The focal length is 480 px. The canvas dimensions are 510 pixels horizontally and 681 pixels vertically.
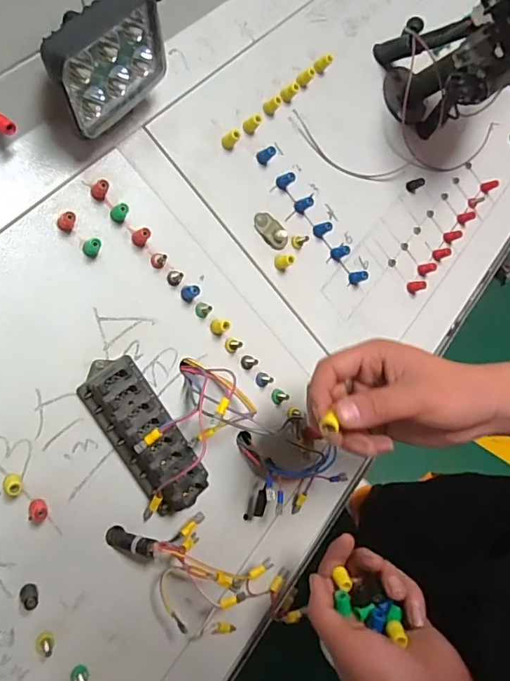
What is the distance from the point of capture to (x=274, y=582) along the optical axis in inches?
18.82

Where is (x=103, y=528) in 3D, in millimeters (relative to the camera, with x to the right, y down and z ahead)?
(-128, 156, 402)

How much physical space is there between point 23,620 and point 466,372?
1.250 ft

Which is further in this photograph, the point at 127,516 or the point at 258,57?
the point at 258,57

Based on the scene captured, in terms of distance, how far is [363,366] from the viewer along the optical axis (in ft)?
1.208

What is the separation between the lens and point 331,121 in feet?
1.822

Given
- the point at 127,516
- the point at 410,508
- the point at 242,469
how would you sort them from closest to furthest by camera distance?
the point at 127,516
the point at 242,469
the point at 410,508

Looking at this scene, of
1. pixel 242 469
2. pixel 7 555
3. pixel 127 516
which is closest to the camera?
pixel 7 555

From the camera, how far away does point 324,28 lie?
1.846 ft

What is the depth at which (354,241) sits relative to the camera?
0.562 metres

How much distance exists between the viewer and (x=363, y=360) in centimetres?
36.8

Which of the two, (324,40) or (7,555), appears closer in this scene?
(7,555)

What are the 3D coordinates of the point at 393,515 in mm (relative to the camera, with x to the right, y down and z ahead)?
(151, 192, 557)

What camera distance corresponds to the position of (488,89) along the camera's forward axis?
52.4cm

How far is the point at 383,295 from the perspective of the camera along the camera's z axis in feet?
1.962

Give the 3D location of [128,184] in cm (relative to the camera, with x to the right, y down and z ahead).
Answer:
(-11.5, -14.2, 42.0)

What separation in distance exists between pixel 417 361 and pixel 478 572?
0.251 m

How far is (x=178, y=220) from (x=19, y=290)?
15.6 centimetres

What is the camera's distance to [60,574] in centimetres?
38.5

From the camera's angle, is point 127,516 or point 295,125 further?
point 295,125

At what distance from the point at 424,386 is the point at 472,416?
1.74 inches

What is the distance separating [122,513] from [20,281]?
0.212 metres

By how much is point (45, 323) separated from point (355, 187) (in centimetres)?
38.6
